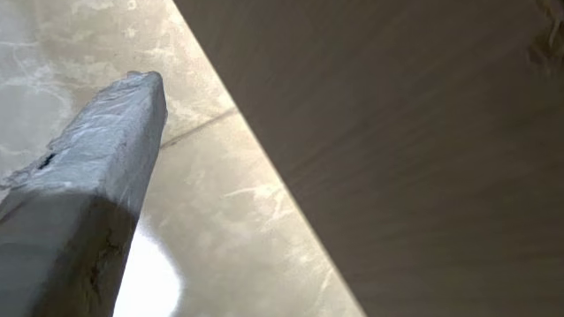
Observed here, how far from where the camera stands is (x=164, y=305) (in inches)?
20.93

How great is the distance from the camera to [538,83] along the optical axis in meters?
0.17

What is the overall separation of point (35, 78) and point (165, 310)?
0.812ft

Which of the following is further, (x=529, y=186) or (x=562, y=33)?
(x=529, y=186)

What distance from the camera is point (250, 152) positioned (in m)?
0.59

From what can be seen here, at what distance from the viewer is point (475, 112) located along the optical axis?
7.96 inches

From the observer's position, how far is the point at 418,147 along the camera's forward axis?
0.796 ft

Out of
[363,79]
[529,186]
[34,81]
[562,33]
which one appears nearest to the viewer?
[562,33]

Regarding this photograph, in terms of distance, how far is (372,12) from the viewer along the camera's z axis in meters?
0.22

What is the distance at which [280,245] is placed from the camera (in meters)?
0.57

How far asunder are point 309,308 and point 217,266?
0.10 meters

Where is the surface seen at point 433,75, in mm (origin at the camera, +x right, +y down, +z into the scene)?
(58, -32, 210)

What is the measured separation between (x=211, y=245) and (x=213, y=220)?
2.4 centimetres

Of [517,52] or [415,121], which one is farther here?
[415,121]

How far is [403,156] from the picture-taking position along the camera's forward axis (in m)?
0.26

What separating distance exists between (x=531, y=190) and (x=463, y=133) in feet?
0.11

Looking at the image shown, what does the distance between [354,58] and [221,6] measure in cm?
11.7

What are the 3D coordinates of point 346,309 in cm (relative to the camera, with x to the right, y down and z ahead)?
(6.6, 15.2, 57.7)

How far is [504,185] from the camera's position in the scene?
0.21 metres

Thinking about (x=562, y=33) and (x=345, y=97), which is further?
(x=345, y=97)

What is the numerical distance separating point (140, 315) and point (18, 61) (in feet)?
0.86

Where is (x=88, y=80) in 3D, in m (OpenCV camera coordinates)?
(-0.185, -0.076, 0.562)

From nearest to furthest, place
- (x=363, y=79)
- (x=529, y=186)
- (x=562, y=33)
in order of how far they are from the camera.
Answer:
(x=562, y=33) < (x=529, y=186) < (x=363, y=79)
